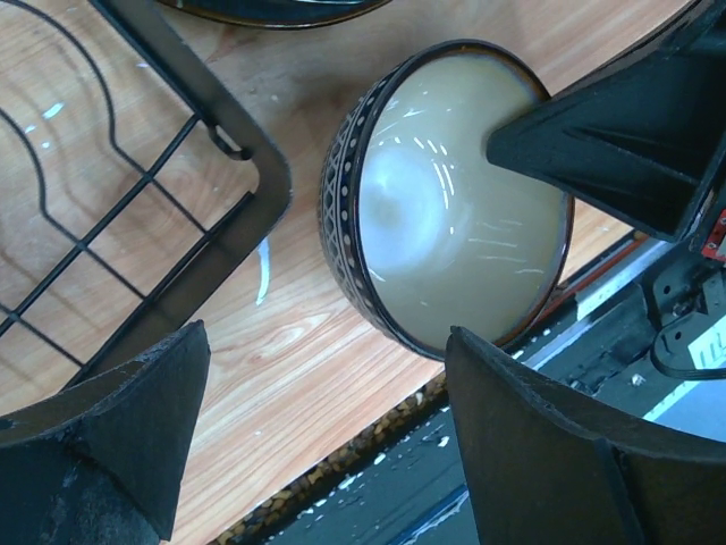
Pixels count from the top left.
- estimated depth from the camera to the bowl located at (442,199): 22.0 centimetres
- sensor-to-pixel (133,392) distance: 8.8 centimetres
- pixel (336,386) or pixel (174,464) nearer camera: pixel (174,464)
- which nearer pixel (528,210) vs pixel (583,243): pixel (528,210)
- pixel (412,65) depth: 17.0 centimetres
